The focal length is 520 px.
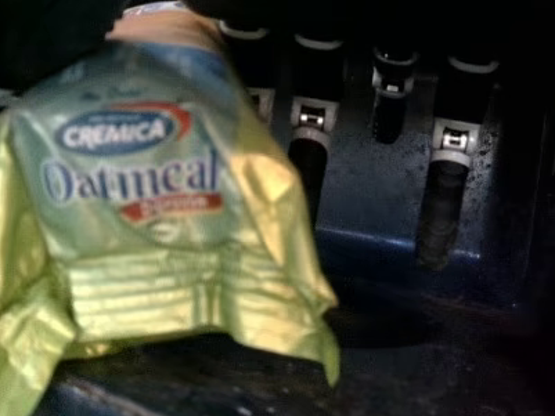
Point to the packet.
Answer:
[146, 219]

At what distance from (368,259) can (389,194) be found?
0.156 feet

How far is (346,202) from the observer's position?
36.3 centimetres

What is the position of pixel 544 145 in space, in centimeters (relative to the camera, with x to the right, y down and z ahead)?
(16.3, -3.7, 28.7)

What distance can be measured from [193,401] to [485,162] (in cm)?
30.4

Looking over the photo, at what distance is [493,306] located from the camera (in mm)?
294

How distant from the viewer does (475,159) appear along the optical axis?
1.089 feet

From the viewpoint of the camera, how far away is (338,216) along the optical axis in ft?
1.197

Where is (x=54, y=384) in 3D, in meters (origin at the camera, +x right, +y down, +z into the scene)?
(-0.031, 0.025, 0.068)

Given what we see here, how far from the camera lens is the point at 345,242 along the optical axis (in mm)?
359

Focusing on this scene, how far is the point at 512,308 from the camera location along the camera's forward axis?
28.3cm

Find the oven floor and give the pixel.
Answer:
(443,398)

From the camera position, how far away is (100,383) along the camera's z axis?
2.69 inches

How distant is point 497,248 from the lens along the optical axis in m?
0.311
